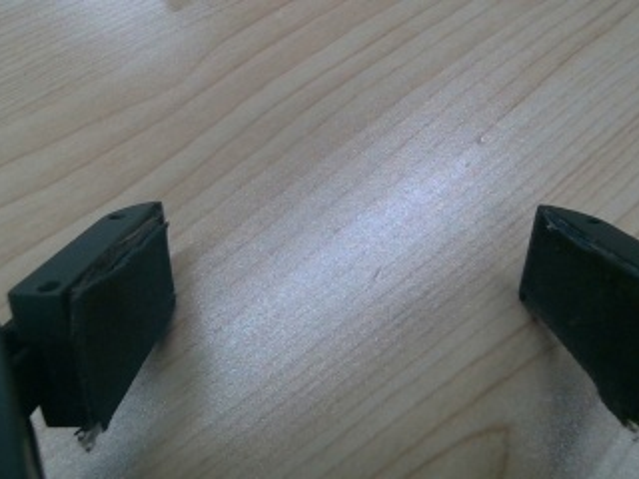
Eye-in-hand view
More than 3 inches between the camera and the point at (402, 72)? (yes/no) yes
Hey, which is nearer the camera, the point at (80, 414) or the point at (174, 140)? the point at (80, 414)
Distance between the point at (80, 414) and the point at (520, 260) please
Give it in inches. 3.9 inches
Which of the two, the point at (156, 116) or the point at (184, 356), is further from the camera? the point at (156, 116)
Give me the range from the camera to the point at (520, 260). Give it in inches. 4.3 inches
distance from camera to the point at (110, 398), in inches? 2.8 inches
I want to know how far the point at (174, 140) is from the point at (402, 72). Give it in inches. 2.8 inches
